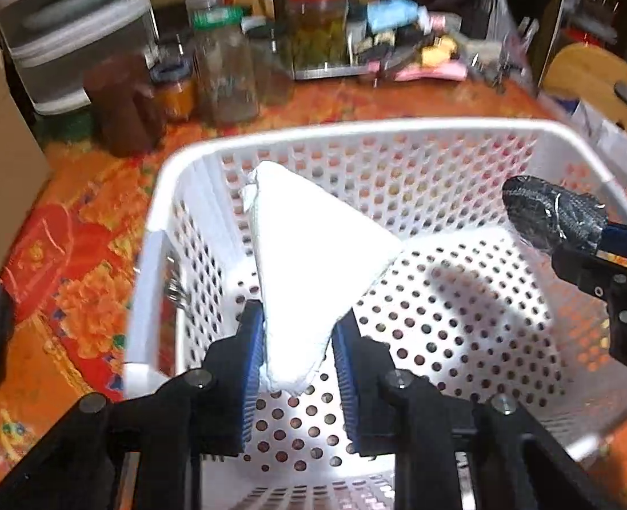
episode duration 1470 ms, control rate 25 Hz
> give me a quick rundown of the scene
A black gripper is holding a folded white cloth over a white perforated basket, with a second black gripper at the right near a dark shiny item. The basket is on a surface with a red and orange floral pattern. Jars and assorted clutter sit behind it.
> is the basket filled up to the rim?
No, it's mostly empty.
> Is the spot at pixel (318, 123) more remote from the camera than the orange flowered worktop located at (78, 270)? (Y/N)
Y
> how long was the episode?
The episode lasted 1470 ms.
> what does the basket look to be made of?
White plastic
